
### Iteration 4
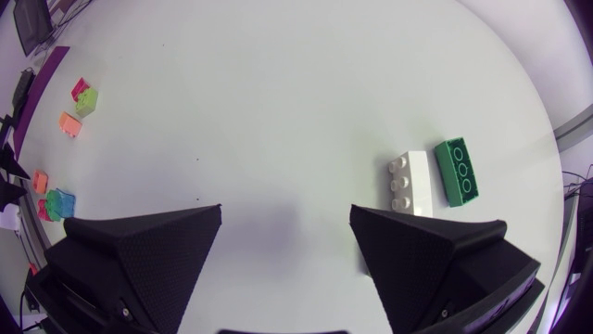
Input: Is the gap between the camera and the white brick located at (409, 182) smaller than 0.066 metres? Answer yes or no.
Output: No
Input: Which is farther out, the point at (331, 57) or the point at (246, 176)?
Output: The point at (331, 57)

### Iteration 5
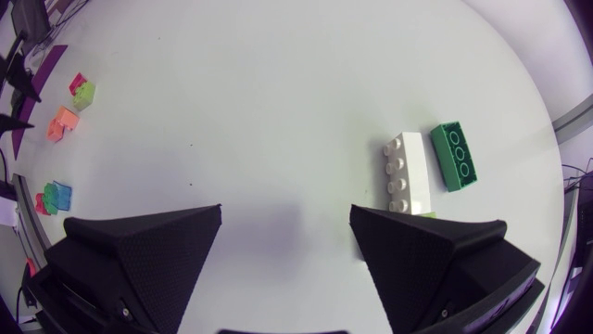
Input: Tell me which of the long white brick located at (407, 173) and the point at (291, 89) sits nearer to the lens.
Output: The long white brick located at (407, 173)
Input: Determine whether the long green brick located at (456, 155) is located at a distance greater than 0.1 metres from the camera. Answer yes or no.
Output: Yes
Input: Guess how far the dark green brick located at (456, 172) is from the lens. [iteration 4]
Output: Approximately 0.155 metres
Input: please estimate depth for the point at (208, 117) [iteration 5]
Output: Approximately 0.180 metres
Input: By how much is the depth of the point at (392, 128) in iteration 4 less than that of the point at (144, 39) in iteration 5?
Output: 0.034 metres
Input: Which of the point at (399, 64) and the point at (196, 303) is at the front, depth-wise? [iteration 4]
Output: The point at (196, 303)
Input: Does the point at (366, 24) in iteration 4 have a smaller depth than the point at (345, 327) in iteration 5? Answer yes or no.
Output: No
